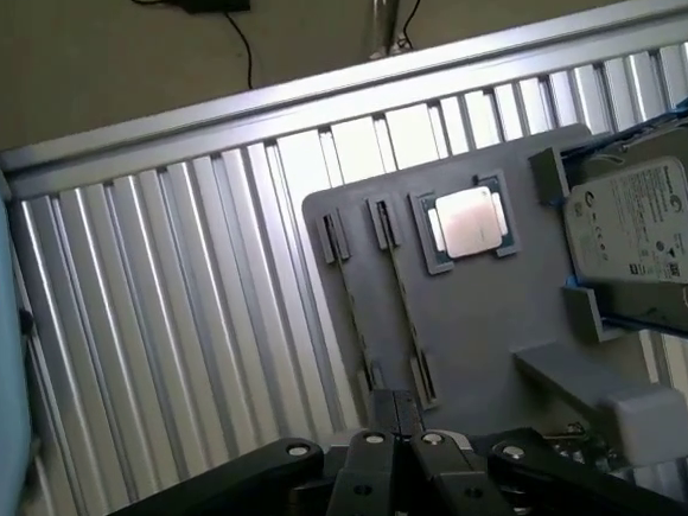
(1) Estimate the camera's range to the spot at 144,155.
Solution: 13.3 inches.
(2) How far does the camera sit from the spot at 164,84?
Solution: 48.0 inches.
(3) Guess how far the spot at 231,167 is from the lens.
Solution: 13.2 inches.
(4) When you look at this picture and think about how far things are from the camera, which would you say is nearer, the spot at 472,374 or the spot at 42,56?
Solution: The spot at 472,374.
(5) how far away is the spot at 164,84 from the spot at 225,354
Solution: 42.9 inches.
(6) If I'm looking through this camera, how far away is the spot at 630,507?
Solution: 3.1 inches.
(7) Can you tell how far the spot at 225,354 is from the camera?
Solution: 13.2 inches.
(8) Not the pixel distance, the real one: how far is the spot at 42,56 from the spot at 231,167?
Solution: 48.3 inches.
